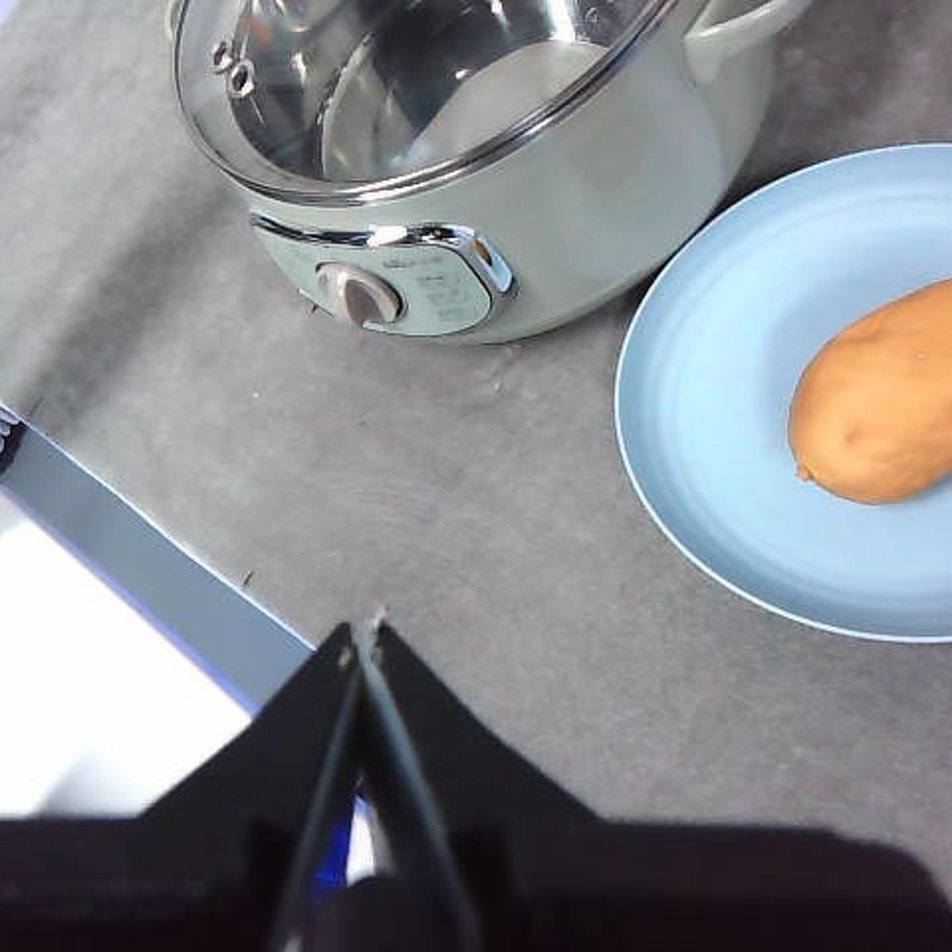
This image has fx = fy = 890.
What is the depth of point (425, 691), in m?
0.107
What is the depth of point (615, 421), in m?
0.375
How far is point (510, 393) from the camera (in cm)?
43.2
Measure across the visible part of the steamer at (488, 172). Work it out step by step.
Real span ≈ 22.0 cm
Edges: (221, 172), (738, 172)
Span in the image = 738 − 221 = 517 px
